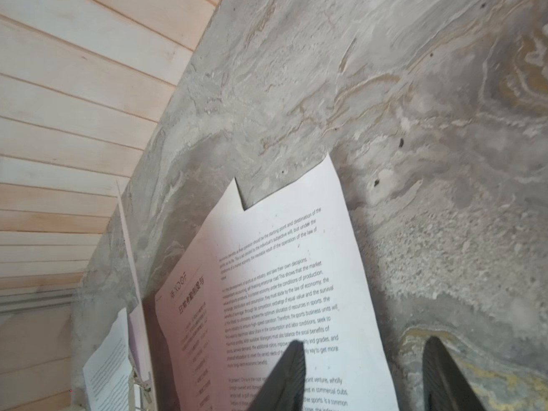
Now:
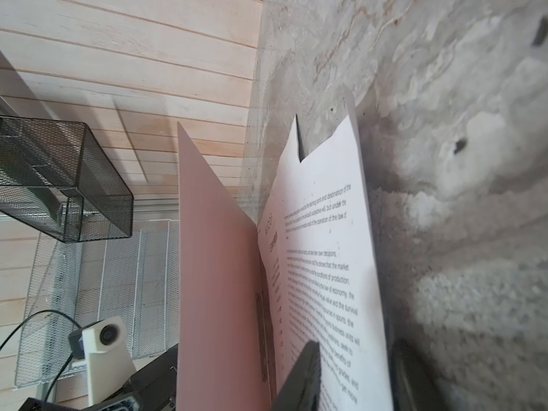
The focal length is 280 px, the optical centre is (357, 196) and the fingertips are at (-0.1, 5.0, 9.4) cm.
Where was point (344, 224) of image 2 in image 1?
[315, 235]
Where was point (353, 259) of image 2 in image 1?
[325, 256]
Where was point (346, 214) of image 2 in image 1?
[316, 228]
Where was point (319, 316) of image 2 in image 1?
[284, 319]
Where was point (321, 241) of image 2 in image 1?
[286, 258]
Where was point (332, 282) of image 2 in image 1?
[304, 280]
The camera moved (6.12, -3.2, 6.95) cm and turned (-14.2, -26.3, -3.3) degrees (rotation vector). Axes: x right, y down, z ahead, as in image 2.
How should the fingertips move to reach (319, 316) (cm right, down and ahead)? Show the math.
In image 1: (284, 319)
Lens distortion: small
Without the rotation = (284, 319) rotated by (14.2, 26.3, 3.3) degrees = (412, 240)
Parallax in x = 412 − 319 = 93 px
Pixels from centre = 412 − 357 = 55 px
Depth = (focal length × move right − pixels from centre × move ahead) ÷ parallax = (280 × 6.12 − 55 × 6.95) ÷ 93 = (1713.6 − 382.25) ÷ 93 = 1331.35 ÷ 93 = 14.3 cm
Right of the camera ≈ -1.9 cm
Down from the camera ≈ 5.7 cm
Offset = (right, down, depth) − fingertips = (-1.9, 5.7, 14.3) − (-0.1, 5.0, 9.4) = (-1.8, 0.7, 4.9) cm
Between the fingers? no
